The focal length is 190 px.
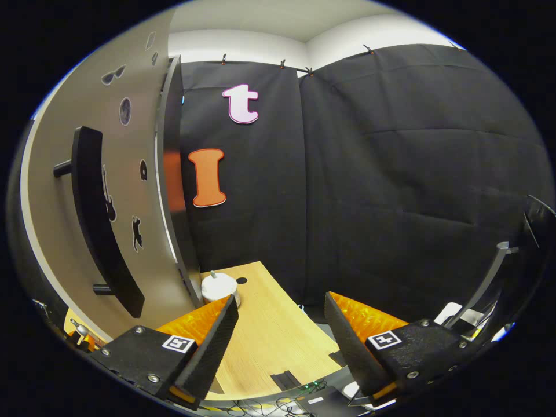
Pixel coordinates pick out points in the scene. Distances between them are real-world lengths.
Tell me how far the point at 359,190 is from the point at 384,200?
0.05 meters

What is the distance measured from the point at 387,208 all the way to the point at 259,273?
0.849 feet

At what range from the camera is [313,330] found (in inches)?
6.55

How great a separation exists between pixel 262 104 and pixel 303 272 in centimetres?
44.9

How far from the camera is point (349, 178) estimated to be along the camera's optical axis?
12.14 inches

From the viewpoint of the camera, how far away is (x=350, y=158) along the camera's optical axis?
0.984 ft

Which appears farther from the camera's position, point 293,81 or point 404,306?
point 293,81

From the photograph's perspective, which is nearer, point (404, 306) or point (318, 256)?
point (404, 306)

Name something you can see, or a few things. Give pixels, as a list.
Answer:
- open door [97, 197]

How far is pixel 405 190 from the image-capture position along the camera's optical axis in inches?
8.82

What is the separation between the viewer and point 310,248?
1.365ft

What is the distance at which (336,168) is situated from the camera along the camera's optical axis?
329 mm

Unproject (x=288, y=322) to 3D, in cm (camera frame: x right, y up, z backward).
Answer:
(1.3, -15.8, -18.6)

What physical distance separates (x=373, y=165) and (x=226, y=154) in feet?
0.83

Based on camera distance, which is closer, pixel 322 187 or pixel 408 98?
pixel 408 98

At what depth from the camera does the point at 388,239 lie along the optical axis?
25.6 cm

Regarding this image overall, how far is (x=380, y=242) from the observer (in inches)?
10.65

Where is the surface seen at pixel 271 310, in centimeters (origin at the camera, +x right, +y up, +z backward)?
(-0.8, -15.5, -21.2)
